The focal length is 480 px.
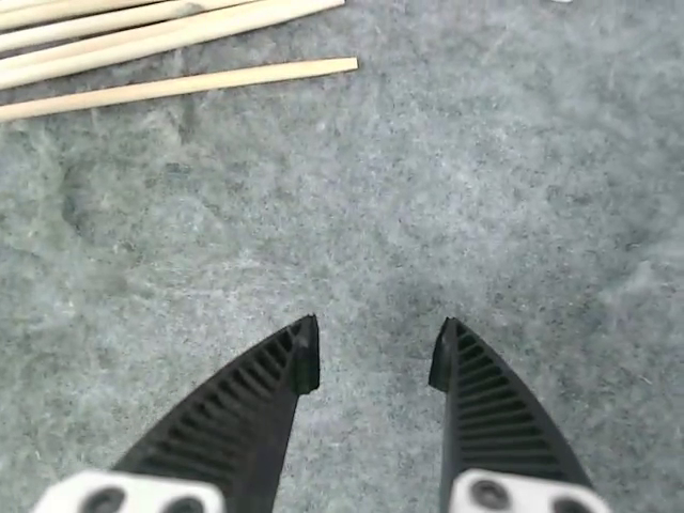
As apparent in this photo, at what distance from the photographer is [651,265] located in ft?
0.53

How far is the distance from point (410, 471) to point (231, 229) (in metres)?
0.10

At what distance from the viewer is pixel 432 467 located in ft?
0.51

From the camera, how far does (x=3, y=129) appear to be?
0.608 ft

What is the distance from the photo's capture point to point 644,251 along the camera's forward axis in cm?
16.3

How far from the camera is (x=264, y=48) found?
18.5 centimetres

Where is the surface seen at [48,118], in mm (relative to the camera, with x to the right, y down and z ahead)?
(-116, -53, 185)

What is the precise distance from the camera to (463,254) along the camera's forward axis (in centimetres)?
16.7

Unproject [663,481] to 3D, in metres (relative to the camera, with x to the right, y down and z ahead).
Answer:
(0.097, 0.070, 0.150)

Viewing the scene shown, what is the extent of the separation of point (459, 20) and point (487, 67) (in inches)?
0.86

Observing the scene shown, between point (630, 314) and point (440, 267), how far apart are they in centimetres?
6.3

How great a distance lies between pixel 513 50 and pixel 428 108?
1.50 inches

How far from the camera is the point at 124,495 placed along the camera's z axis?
7.0cm

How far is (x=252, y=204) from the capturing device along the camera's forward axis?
175 mm

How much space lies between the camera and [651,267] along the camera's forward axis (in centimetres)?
16.1

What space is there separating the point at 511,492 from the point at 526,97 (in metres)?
0.14

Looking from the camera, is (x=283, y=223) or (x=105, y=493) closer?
(x=105, y=493)

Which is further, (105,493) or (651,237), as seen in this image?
(651,237)

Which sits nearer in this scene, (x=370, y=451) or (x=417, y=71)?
(x=370, y=451)

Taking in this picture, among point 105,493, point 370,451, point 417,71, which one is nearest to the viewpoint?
point 105,493

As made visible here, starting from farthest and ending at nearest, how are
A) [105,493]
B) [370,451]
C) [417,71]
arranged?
[417,71], [370,451], [105,493]

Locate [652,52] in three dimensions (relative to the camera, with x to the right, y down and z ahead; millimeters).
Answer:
(108, -74, 174)

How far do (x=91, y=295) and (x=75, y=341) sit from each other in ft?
0.06
